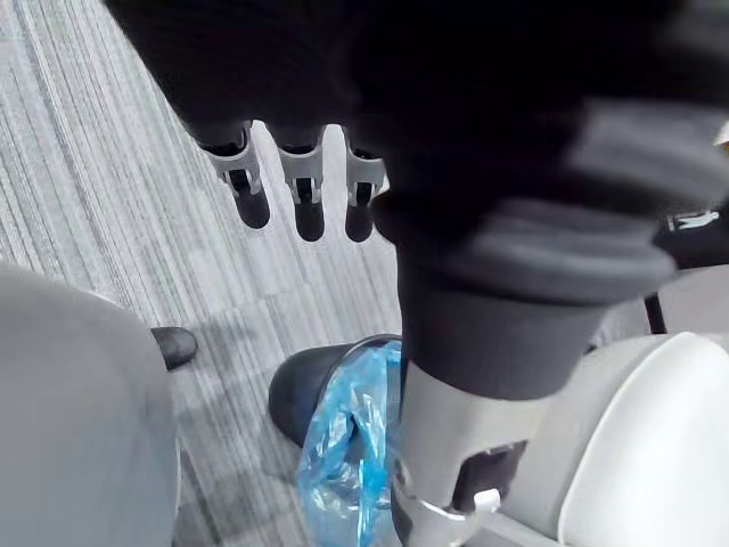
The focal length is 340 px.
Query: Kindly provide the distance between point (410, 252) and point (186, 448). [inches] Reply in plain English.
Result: As the crow flies, point (410, 252) to point (186, 448) is 24 in.
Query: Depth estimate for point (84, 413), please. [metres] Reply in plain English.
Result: Measured from the camera, point (84, 413) is 0.16 m away.
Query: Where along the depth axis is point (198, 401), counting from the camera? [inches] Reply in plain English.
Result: Seen from the camera, point (198, 401) lies at a depth of 22 in.
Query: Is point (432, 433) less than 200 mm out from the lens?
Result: yes
